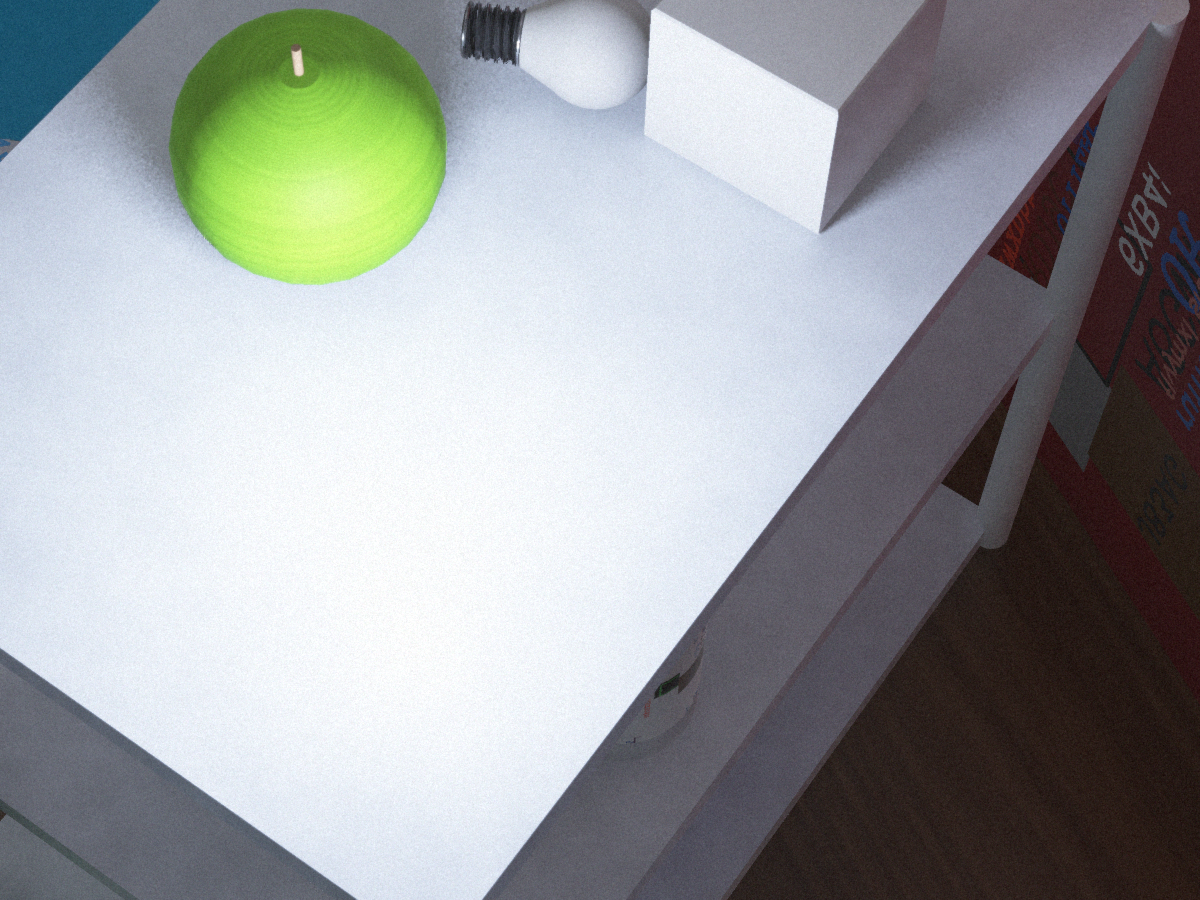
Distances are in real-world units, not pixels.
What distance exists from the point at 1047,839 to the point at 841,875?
8.1cm

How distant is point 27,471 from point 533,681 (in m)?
0.147

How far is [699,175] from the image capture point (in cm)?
76.1

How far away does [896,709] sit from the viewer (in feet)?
3.484

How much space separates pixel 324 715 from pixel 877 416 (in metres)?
0.297

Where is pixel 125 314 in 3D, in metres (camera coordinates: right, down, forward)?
(-0.130, -0.037, 0.736)

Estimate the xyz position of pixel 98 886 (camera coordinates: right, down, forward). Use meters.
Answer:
(-0.187, 0.163, 1.006)

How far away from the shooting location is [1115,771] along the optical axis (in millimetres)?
1051

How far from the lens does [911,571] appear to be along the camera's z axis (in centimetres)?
107.5

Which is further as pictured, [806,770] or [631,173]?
[806,770]

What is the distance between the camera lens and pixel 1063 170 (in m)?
0.985

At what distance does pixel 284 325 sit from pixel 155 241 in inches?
1.80

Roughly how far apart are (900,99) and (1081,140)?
229 mm

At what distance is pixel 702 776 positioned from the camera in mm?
854

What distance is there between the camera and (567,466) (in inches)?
28.21

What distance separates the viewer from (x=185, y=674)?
2.251 feet

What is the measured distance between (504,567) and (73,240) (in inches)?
6.17

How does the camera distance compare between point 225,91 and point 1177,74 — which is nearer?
point 225,91

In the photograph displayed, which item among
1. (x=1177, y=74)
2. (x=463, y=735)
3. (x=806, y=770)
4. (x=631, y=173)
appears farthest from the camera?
(x=806, y=770)

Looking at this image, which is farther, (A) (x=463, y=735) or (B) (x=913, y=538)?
(B) (x=913, y=538)

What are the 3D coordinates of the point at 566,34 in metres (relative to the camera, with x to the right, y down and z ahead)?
(-0.009, -0.115, 0.745)

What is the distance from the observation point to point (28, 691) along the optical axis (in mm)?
863

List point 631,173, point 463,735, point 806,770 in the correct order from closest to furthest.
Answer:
point 463,735 → point 631,173 → point 806,770
